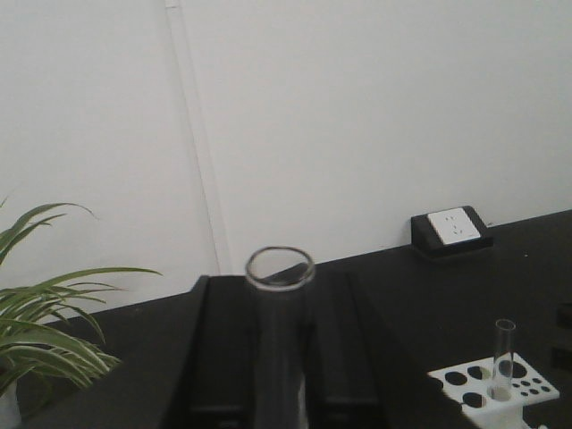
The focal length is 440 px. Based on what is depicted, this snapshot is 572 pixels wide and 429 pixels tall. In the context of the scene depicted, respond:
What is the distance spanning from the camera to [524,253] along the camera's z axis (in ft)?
3.069

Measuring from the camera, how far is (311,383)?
81 mm

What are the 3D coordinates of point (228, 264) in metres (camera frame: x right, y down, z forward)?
(-0.108, 0.149, 0.961)

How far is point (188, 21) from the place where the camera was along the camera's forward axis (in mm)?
805

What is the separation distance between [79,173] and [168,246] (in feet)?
0.739

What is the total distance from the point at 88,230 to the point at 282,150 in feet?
1.386

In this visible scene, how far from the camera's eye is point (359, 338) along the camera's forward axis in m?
0.093

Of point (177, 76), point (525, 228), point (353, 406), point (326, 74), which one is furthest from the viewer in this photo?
point (525, 228)

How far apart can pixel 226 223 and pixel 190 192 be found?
102 mm

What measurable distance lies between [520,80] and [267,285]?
1.070 m

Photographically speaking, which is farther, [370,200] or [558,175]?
[558,175]

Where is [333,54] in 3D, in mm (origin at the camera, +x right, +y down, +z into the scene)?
(112, -284, 879)

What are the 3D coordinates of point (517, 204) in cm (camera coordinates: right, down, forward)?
(57.8, 1.7, 107.3)

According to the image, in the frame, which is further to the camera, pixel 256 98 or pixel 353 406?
pixel 256 98

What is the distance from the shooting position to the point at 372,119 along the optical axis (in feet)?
3.064

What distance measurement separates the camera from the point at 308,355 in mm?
93

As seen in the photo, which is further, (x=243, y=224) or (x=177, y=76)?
(x=243, y=224)

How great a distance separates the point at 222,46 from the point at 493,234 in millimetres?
739

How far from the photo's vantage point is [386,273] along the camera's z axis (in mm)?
926

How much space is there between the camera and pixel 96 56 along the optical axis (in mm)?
790

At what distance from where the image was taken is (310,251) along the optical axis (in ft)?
3.262

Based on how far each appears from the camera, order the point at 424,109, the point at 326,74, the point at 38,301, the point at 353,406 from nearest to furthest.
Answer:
the point at 353,406, the point at 38,301, the point at 326,74, the point at 424,109

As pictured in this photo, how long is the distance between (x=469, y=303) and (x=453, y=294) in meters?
0.036
